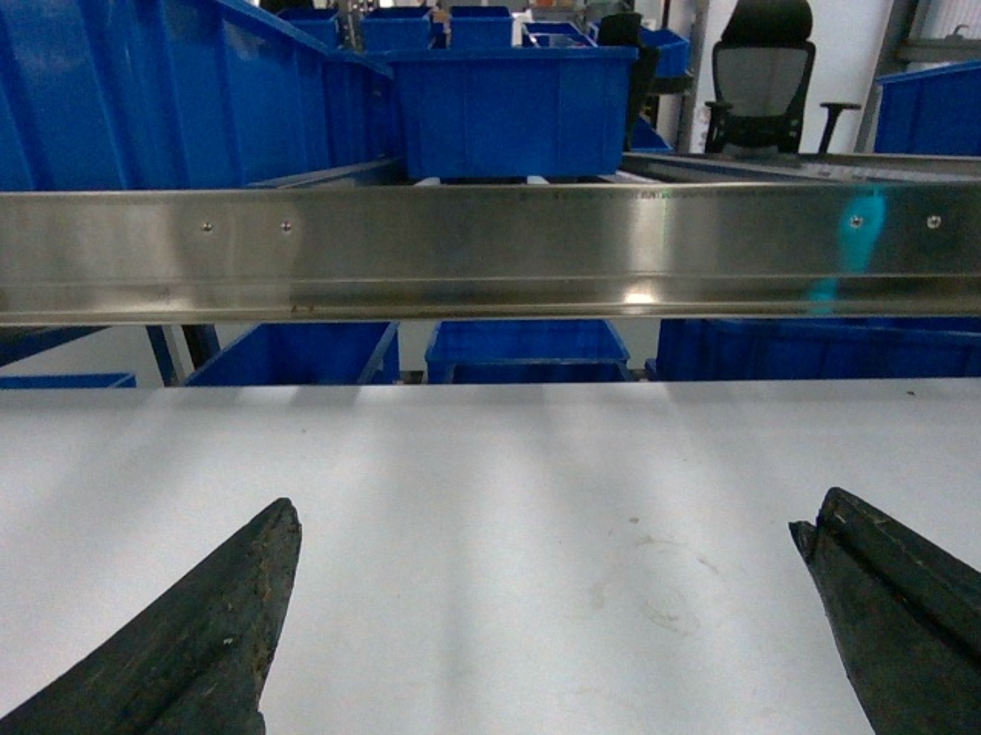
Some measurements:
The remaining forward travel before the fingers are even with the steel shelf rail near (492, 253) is 36.7 cm.
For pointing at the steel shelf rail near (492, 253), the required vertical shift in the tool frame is down.
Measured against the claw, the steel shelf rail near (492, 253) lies left.
